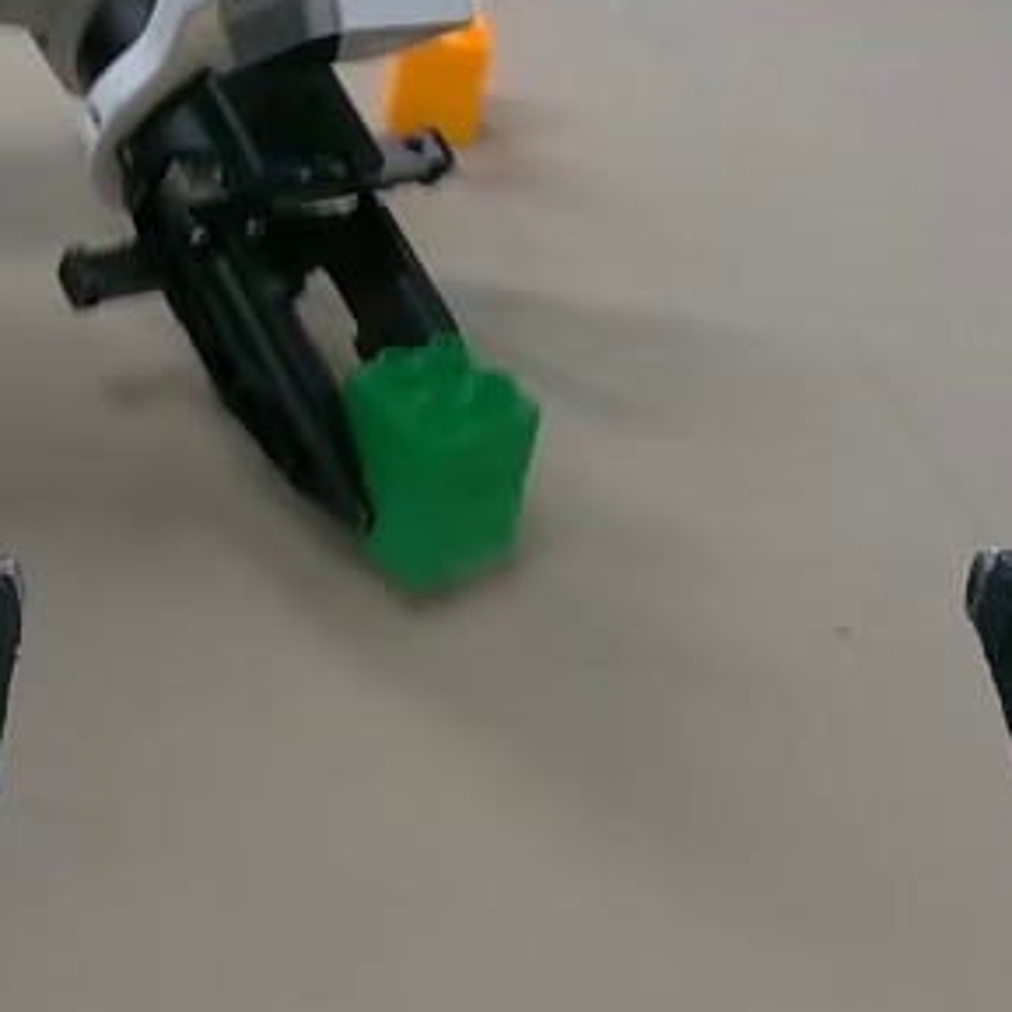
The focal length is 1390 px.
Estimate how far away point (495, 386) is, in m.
0.303
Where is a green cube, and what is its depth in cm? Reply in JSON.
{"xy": [442, 421], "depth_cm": 29.6}
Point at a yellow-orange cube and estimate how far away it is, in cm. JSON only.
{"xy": [435, 89], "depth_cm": 46.1}
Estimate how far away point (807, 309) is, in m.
0.434
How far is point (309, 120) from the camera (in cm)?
31.6
